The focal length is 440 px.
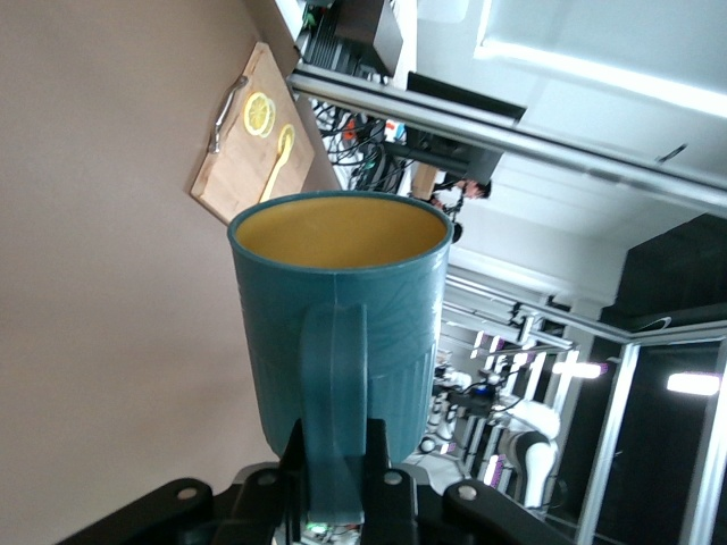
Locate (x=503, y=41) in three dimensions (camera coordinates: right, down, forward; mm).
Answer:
(939, -1620, 2999)

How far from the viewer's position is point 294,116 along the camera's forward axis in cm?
77.2

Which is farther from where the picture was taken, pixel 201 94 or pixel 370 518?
pixel 201 94

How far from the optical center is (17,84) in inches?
12.76

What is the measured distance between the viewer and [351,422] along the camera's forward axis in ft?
0.397

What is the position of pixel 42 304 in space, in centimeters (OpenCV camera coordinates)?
(-30.2, 2.6, 40.6)

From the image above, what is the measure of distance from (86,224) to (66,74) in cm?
13.7

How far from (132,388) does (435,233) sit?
56.1cm

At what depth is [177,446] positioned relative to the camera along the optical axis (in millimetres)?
780

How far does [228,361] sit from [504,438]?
2.552 feet

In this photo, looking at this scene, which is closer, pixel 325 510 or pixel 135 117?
pixel 325 510

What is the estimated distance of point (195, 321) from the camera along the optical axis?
27.61 inches

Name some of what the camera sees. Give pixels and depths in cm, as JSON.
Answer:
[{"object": "cup", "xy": [336, 329], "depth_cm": 12.3}]

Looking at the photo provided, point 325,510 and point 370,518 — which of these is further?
point 325,510

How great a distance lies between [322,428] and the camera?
0.121 m

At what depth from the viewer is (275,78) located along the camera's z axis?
0.668m

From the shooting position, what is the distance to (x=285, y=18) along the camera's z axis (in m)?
0.662

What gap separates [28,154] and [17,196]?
0.115 ft
